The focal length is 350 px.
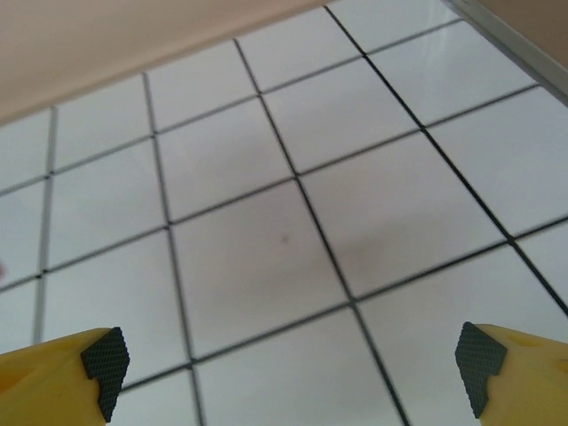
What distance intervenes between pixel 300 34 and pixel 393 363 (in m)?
0.31

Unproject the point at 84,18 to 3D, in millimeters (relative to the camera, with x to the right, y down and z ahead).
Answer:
(-190, -190, 331)

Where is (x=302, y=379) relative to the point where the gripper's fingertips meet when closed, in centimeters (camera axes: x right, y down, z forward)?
(0.8, 5.3, 9.5)

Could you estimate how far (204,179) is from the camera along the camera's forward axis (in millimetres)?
273

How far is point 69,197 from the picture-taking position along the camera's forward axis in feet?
0.95

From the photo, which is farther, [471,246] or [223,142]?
[223,142]

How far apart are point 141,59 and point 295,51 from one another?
6.37 inches

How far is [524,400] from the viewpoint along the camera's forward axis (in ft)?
0.23

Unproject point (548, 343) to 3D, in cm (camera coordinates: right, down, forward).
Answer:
(5.7, 2.7, 7.5)

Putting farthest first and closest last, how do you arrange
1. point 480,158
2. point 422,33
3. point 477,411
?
1. point 422,33
2. point 480,158
3. point 477,411

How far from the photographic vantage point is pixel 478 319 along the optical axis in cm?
18.7

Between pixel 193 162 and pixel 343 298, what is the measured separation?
163mm

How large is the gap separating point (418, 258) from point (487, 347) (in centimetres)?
13.5

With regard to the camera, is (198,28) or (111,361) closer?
(111,361)

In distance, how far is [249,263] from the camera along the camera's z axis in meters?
0.23

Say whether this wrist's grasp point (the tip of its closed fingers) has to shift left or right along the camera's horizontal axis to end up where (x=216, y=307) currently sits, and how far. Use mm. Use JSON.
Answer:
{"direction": "left", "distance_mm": 44}

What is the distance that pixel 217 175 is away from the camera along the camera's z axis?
0.27 metres

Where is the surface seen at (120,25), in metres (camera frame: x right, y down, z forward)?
(-0.161, -0.189, 0.343)

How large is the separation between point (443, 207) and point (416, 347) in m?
0.09

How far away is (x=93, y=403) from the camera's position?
0.263 feet

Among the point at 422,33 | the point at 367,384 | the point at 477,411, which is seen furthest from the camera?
the point at 422,33

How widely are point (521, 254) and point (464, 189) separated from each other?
5.2cm

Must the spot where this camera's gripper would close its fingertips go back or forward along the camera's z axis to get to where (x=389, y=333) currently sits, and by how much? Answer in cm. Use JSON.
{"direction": "forward", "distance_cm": 9.9}

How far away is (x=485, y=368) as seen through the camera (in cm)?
8.1

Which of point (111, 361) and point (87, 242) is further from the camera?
point (87, 242)

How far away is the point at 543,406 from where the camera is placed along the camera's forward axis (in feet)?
0.21

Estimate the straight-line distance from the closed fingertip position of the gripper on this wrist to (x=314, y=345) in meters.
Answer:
0.11
